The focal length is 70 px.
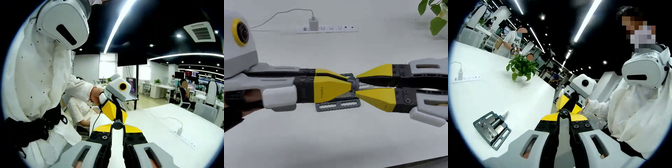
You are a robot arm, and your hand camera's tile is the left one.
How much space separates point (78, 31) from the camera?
0.332 ft

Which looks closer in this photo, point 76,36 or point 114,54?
point 76,36

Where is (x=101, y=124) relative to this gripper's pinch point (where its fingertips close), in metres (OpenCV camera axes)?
(-0.115, 0.210, 0.393)

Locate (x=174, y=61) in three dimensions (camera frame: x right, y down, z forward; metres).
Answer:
(4.492, -2.132, 4.126)

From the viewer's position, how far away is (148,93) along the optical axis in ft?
14.117

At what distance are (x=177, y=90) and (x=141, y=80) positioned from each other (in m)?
2.604

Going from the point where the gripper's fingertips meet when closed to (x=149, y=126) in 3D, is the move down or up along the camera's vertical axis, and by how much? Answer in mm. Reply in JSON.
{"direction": "down", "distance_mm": 229}

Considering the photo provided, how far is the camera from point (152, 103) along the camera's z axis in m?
3.098

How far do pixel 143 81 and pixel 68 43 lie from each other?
5259 millimetres

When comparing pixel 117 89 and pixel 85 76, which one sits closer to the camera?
pixel 117 89

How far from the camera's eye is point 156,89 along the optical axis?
3.561 meters

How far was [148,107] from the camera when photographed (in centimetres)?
269.4

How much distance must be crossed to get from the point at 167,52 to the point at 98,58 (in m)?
4.261

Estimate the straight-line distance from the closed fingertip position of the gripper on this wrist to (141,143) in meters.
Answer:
0.074

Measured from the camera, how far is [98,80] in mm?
4113

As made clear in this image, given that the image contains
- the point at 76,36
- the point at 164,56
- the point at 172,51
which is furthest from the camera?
the point at 164,56

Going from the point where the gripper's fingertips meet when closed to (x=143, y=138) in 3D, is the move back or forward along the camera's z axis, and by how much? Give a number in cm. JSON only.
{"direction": "back", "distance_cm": 6.5}

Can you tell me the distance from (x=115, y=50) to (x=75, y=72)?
2752 mm

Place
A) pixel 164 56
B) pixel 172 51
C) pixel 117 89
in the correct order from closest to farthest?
pixel 117 89, pixel 172 51, pixel 164 56

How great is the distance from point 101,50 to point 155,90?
3844 millimetres

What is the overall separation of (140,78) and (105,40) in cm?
331.8

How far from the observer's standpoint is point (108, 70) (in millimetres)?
4509

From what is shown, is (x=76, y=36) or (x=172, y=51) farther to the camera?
(x=172, y=51)

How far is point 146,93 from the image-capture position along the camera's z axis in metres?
4.437

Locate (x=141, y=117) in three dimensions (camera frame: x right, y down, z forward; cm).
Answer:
(23.7, 26.4, 63.0)

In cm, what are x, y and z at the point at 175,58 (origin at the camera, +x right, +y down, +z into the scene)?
(421.5, -216.3, 360.6)

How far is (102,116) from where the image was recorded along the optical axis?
0.651 meters
